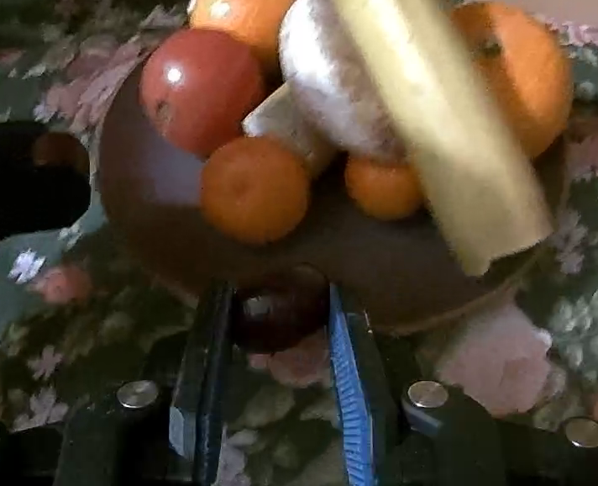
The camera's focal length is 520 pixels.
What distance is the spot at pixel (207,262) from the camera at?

Maybe 0.179 m.

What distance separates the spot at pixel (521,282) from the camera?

0.178 m.

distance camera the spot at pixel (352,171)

Estimated at 0.179 m.

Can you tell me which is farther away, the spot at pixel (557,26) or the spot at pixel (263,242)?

That's the spot at pixel (557,26).

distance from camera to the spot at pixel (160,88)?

The depth is 0.184 m.

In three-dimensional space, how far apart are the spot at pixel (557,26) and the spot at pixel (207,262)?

Best guess: 0.247 m.

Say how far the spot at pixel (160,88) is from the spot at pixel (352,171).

Roughly 0.078 m in a straight line.

